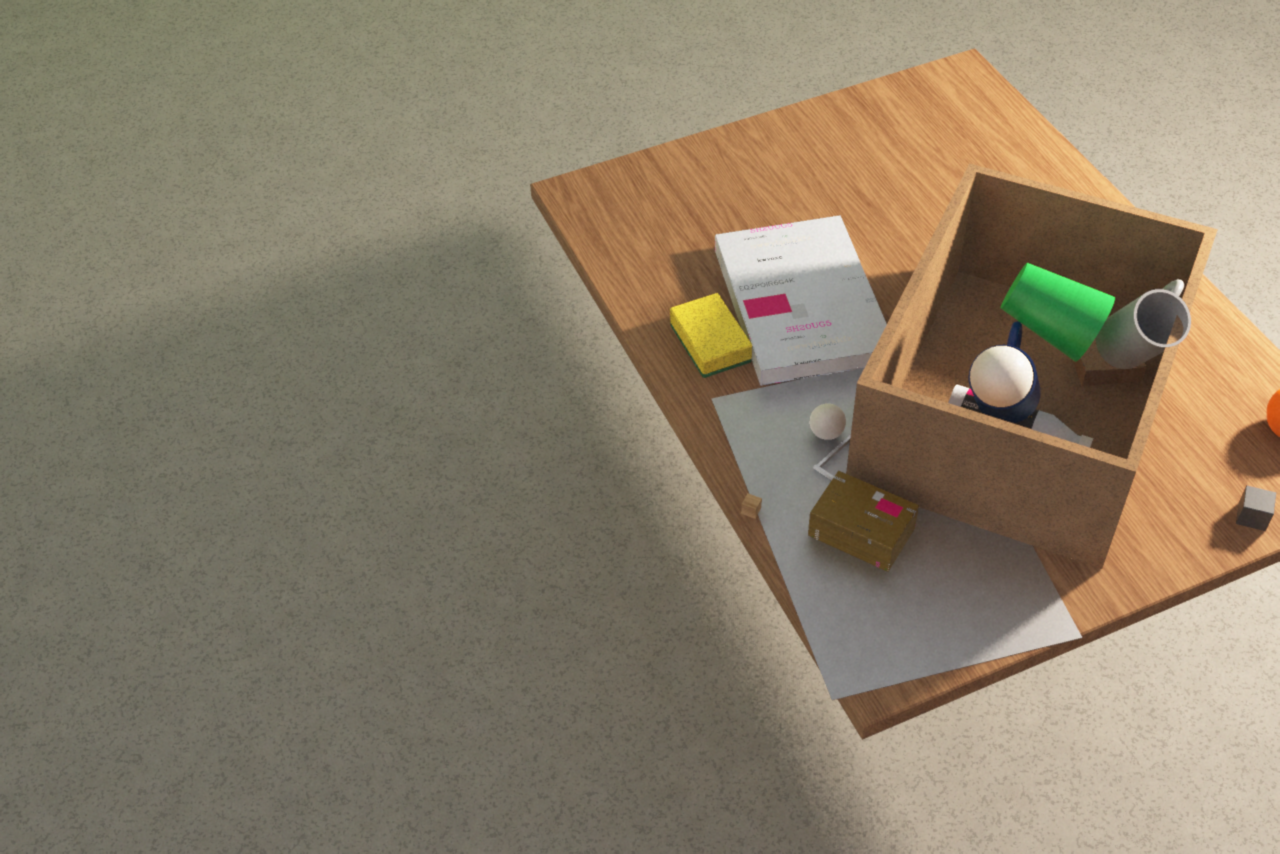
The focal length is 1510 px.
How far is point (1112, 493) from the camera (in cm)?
157.2
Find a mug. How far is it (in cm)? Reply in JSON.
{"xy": [1153, 322], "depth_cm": 172.8}
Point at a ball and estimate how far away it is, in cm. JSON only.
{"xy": [1001, 376], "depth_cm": 162.9}
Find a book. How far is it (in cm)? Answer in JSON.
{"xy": [801, 298], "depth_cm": 191.3}
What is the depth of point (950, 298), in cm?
194.0
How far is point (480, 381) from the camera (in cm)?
270.2
